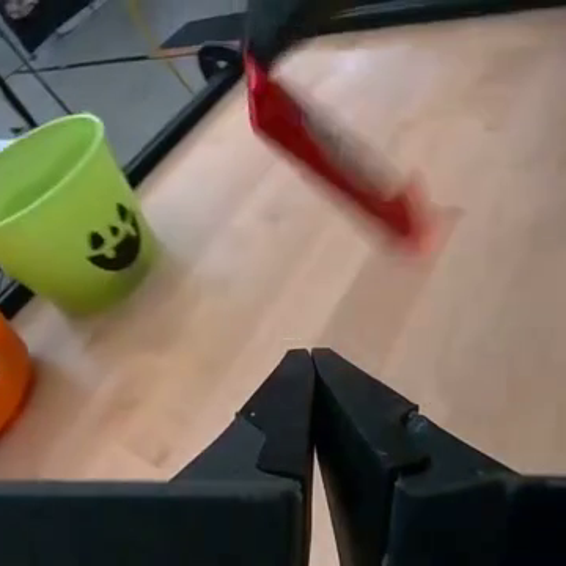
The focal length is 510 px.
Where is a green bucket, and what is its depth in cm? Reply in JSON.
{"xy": [43, 211], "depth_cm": 35.6}
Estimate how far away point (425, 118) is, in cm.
45.0
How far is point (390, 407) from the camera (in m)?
0.08
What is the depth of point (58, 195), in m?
0.36
